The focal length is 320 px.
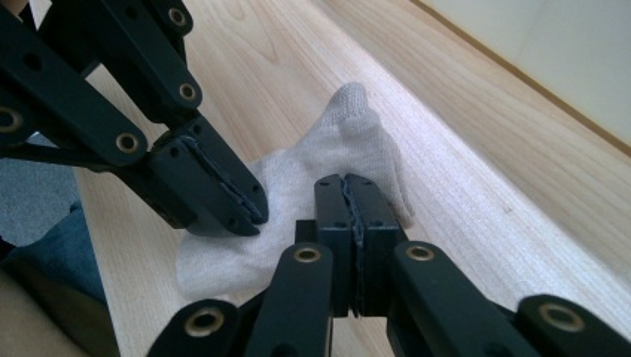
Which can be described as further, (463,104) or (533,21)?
(463,104)

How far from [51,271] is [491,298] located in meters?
0.283

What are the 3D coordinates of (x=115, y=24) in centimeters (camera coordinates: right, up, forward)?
(-5.0, 3.8, 8.0)

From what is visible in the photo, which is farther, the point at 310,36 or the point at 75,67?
the point at 310,36

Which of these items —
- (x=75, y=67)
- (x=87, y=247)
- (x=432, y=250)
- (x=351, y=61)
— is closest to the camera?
(x=432, y=250)

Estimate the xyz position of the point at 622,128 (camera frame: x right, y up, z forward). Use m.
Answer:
(0.119, 0.019, 0.125)

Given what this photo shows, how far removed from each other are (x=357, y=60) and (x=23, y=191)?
126.6 cm

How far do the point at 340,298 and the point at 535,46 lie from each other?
13.8cm

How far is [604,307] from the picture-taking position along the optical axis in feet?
0.360

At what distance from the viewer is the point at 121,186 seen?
163 mm

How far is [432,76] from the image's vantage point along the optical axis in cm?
16.4

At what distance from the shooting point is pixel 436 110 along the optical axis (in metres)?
0.155

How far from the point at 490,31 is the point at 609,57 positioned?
0.168 ft

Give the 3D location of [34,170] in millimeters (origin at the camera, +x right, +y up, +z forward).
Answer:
(-912, 26, 1045)

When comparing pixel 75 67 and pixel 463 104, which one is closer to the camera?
pixel 75 67

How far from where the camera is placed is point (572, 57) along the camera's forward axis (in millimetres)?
125

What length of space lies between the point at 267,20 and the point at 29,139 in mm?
162

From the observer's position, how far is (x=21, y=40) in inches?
2.56

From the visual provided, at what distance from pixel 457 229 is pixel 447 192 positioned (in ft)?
0.054

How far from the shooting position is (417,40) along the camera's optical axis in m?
0.176

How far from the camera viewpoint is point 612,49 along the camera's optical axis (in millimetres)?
112

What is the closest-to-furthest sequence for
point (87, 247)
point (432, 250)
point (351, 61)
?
point (432, 250) → point (351, 61) → point (87, 247)

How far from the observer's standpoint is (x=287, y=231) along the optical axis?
0.102 meters
